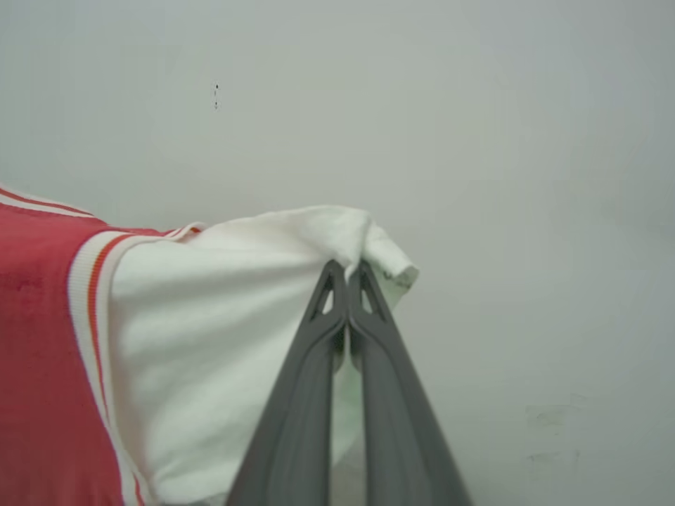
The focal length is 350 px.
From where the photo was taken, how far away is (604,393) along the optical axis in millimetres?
550

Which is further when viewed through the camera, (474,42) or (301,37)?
(301,37)

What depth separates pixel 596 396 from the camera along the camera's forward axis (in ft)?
1.817

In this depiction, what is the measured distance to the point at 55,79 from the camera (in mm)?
574

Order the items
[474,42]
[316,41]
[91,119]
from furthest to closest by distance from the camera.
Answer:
1. [91,119]
2. [316,41]
3. [474,42]

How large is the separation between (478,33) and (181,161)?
1.579ft

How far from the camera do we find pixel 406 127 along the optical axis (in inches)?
19.28

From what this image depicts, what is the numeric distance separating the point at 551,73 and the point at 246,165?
0.452 m

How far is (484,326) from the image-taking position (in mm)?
555

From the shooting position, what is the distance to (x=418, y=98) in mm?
475

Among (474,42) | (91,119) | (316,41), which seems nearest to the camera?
(474,42)

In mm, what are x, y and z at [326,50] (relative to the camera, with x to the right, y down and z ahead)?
(-15, -285, 478)

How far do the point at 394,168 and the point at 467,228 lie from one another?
143 millimetres

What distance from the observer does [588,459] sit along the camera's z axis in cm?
59.4

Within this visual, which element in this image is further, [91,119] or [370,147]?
[91,119]

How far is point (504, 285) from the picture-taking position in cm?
52.9

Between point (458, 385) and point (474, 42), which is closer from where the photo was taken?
point (474, 42)

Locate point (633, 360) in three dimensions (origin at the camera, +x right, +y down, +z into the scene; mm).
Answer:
(472, 172, 523)

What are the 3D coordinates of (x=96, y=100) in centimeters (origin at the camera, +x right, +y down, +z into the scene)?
(-40.8, -25.8, 57.2)

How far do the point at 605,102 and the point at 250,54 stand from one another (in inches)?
19.19

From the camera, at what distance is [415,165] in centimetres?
50.3

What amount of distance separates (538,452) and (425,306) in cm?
35.8

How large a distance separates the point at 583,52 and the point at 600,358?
1.484 ft
